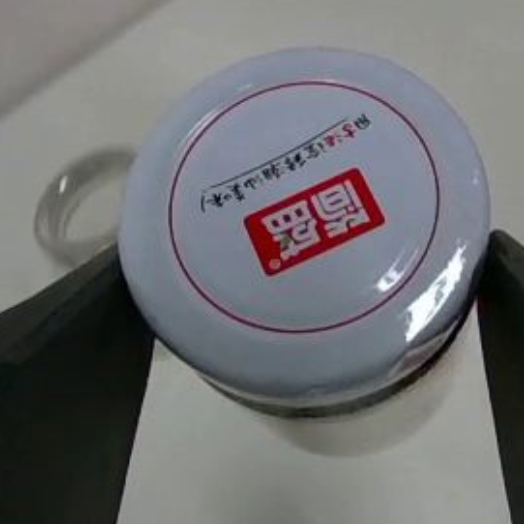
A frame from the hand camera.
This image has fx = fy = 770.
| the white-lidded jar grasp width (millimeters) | 60 |
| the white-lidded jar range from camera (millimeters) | 119 |
